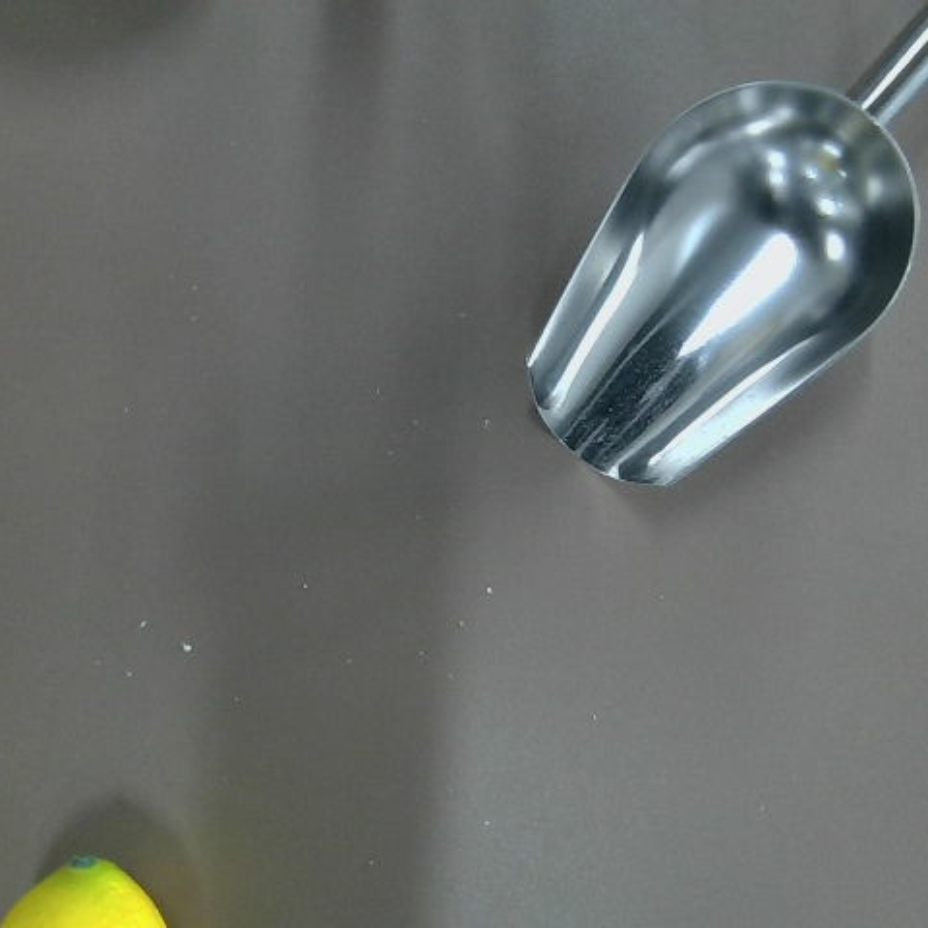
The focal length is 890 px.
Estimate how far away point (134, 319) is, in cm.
34.7
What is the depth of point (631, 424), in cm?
31.6
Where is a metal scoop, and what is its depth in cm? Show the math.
Position in the image: (751, 250)
Edge pixels: (676, 119), (877, 320)
Apparent span = sqrt((877 - 676)^2 + (320 - 119)^2) = 284 px
Actual span: about 9.4 cm
Distance = focal length * actual span / apparent span = 890 * 9.4 / 284 = 29.5 cm
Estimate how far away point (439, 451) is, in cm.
33.9
